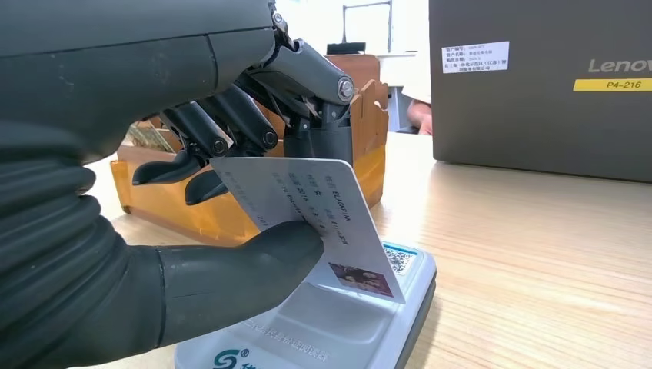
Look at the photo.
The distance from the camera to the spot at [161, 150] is 26.9 centimeters.
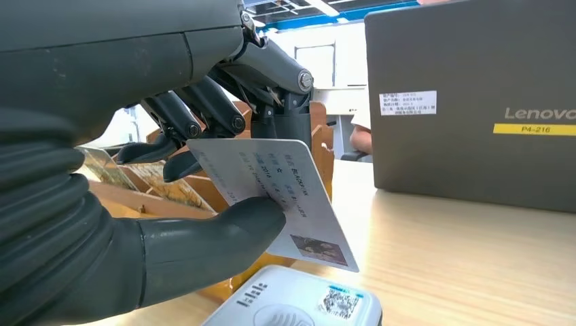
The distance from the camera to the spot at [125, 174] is 24.5 centimeters.
